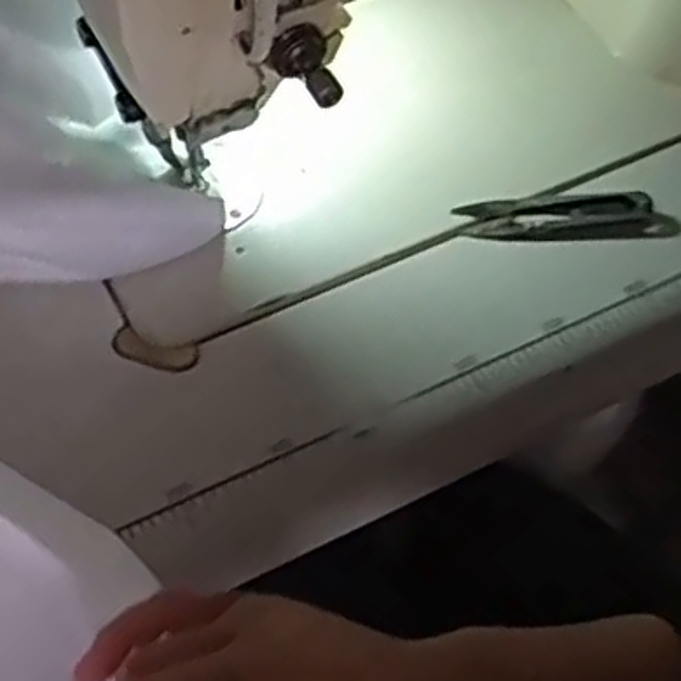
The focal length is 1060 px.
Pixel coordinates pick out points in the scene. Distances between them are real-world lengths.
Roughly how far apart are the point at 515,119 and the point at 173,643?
48.9cm

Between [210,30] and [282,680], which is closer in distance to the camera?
[282,680]

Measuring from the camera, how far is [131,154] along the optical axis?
56.2 centimetres

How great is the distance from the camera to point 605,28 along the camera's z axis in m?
0.641

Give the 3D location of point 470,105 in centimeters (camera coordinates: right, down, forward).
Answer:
(8.7, -15.9, 72.3)

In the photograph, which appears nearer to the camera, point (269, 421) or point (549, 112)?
point (269, 421)

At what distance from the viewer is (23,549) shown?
35.0 centimetres

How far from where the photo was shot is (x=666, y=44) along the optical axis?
638 millimetres

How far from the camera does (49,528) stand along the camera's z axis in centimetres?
44.5

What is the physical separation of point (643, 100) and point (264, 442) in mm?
323

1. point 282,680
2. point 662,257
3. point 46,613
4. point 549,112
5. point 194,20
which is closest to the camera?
point 282,680

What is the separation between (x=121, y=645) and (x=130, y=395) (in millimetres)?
266

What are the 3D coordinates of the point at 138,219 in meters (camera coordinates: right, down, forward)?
(-0.099, -0.059, 0.512)

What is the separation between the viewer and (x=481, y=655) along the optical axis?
1.279 feet

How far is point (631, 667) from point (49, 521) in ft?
0.791

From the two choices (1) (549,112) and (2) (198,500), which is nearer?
(2) (198,500)

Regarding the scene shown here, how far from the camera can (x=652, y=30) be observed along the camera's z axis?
62.9 centimetres

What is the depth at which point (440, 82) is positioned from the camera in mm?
716

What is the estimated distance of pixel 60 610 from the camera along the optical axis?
350mm

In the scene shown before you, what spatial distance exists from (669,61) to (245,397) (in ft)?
1.063

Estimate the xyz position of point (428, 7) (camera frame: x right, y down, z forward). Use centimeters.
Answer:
(5.7, -21.6, 69.2)

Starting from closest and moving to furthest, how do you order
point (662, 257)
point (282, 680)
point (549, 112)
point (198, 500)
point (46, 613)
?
point (282, 680)
point (46, 613)
point (198, 500)
point (662, 257)
point (549, 112)

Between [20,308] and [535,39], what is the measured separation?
36.8cm
